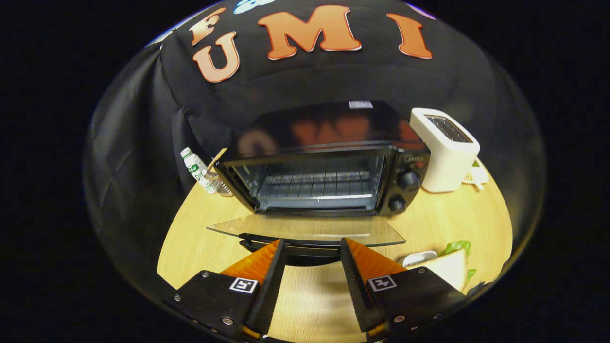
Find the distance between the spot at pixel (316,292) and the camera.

roughly 197 millimetres

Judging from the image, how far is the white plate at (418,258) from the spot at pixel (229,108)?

roughly 927 millimetres

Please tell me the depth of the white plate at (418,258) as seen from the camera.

roughly 175 millimetres

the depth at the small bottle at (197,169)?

roughly 373 millimetres

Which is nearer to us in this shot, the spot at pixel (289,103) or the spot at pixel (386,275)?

the spot at pixel (386,275)

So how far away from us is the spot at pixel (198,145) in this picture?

roughly 866 millimetres

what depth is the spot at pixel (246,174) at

roughly 286 millimetres

